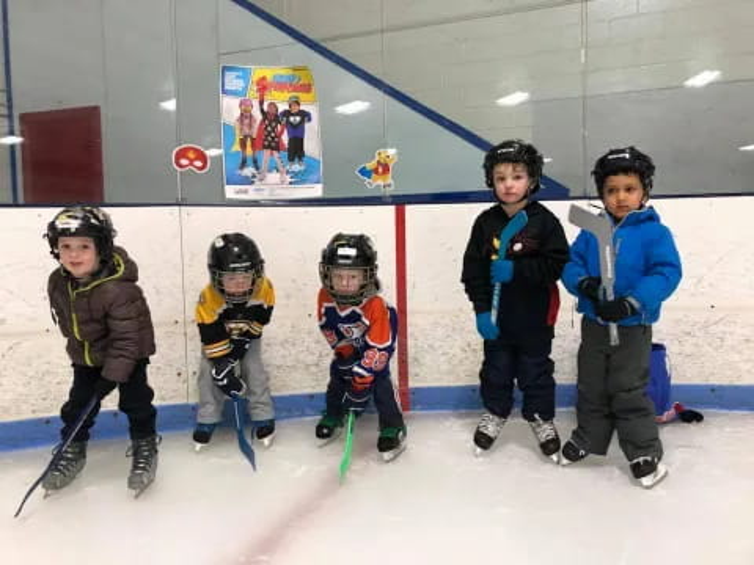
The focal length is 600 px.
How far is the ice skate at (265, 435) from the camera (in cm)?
227.7
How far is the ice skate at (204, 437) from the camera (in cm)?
224.2
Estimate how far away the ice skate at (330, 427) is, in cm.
230.6
